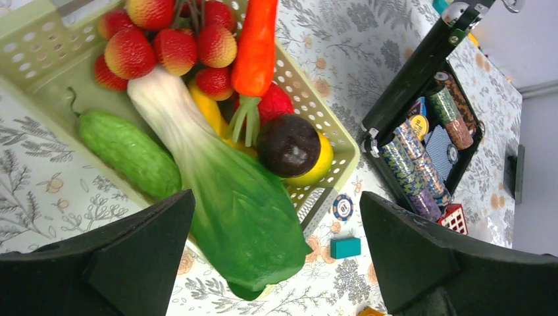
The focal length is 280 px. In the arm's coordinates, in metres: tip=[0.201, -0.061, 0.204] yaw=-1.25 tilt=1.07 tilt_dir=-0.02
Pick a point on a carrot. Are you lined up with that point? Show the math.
Carrot: pixel (254, 62)
Where the gripper would land if lowered straight down: (213, 193)
Offset right in the picture ≈ 0.036 m
Offset up in the picture ≈ 0.123 m
Picture right, in the arm's axes = (cos(yaw), sin(yaw)) = (cos(-1.25), sin(-1.25)) = (0.315, -0.949)
Picture up, in the arm's axes = (-sin(yaw), cos(yaw)) = (0.949, 0.315)
Move = offset right × picture right + offset up × picture up = 0.036 × (0.315, -0.949) + 0.123 × (0.949, 0.315) = (0.128, 0.005) m
Target = tip + move = (0.201, -0.061) + (0.128, 0.005) = (0.329, -0.056) m
Distance to move = √(0.128² + 0.005²) = 0.128 m
Lined up (within 0.02 m)? 0.128 ≥ 0.02, so no
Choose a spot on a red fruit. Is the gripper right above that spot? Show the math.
Red fruit: pixel (212, 77)
Where the gripper would land if lowered straight down: (213, 193)
Offset right in the picture ≈ 0.005 m
Offset up in the picture ≈ 0.113 m
Picture right, in the arm's axes = (cos(yaw), sin(yaw)) = (cos(-1.25), sin(-1.25)) = (0.315, -0.949)
Picture up, in the arm's axes = (-sin(yaw), cos(yaw)) = (0.949, 0.315)
Move = offset right × picture right + offset up × picture up = 0.005 × (0.315, -0.949) + 0.113 × (0.949, 0.315) = (0.109, 0.031) m
Target = tip + move = (0.201, -0.061) + (0.109, 0.031) = (0.310, -0.030) m
Distance to move = √(0.109² + 0.031²) = 0.113 m
Lined up (within 0.02 m)? 0.113 ≥ 0.02, so no
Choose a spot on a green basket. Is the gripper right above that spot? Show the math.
Green basket: pixel (51, 51)
Where the gripper would land if lowered straight down: (213, 193)
Offset right in the picture ≈ -0.125 m
Offset up in the picture ≈ 0.118 m
Picture right, in the arm's axes = (cos(yaw), sin(yaw)) = (cos(-1.25), sin(-1.25)) = (0.315, -0.949)
Picture up, in the arm's axes = (-sin(yaw), cos(yaw)) = (0.949, 0.315)
Move = offset right × picture right + offset up × picture up = -0.125 × (0.315, -0.949) + 0.118 × (0.949, 0.315) = (0.073, 0.156) m
Target = tip + move = (0.201, -0.061) + (0.073, 0.156) = (0.274, 0.095) m
Distance to move = √(0.073² + 0.156²) = 0.172 m
Lined up (within 0.02 m)? 0.172 ≥ 0.02, so no
